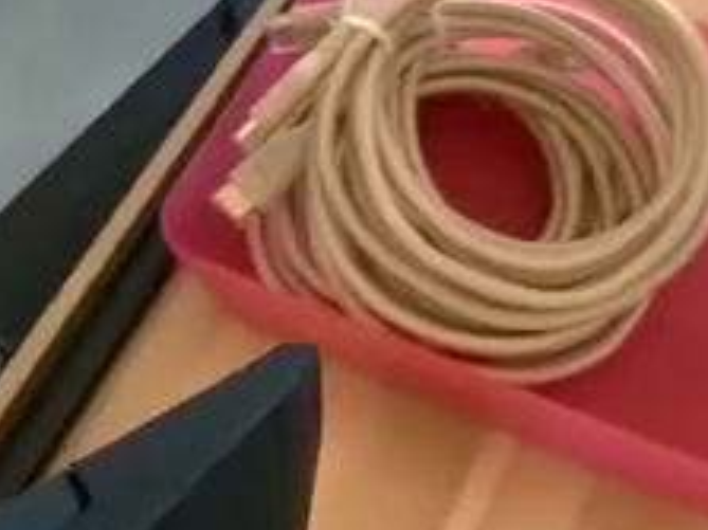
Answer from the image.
Which is at less depth: the surface at column 274, row 503 or the surface at column 90, row 395?
Answer:
the surface at column 274, row 503
does the surface at column 690, row 147 exceed 0.7 m in distance from the camera
Write 1 for yes and 0 for no.
Answer:
0
Is the surface at column 185, row 49 less than 0.5 m away from where the picture was taken? Write 1 for yes and 0 for no.
Answer:
0
How far off is the surface at column 74, row 36 from whoever took this picture? Measure in metres.
Answer:
roughly 1.585 m
